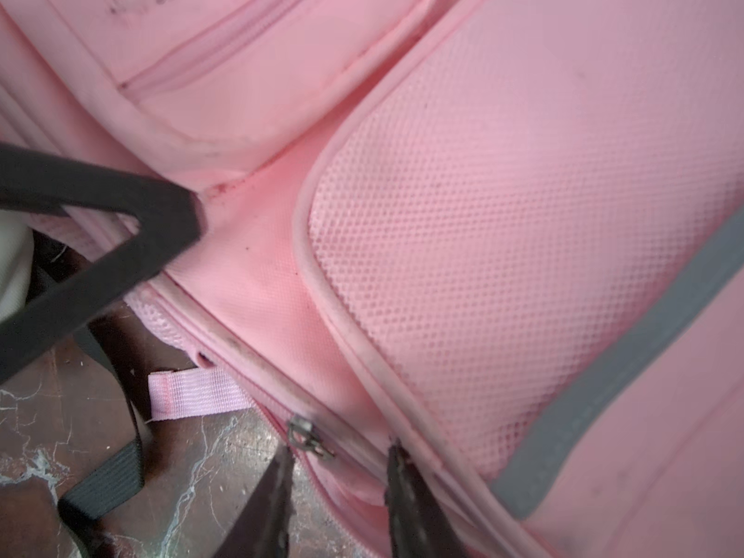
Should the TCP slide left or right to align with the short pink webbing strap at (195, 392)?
Going by the photo, left.

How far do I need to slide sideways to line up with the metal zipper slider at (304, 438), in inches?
It comes to 0.4 inches left.

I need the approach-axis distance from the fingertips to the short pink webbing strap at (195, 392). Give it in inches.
About 3.1 inches along the axis.

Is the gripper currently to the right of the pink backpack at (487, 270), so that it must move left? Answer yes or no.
No

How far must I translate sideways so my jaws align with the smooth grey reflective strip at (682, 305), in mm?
I'd say 87 millimetres right.

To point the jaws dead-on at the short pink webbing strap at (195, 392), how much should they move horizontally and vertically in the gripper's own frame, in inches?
Move 3.4 inches left and 2.0 inches down.

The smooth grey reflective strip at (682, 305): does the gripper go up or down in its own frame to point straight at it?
It's up in the gripper's frame.

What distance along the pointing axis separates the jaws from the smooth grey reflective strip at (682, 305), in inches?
Looks like 0.3 inches.

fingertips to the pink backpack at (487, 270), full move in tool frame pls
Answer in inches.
Shift 1.6 inches right, 2.0 inches up and 0.7 inches forward.

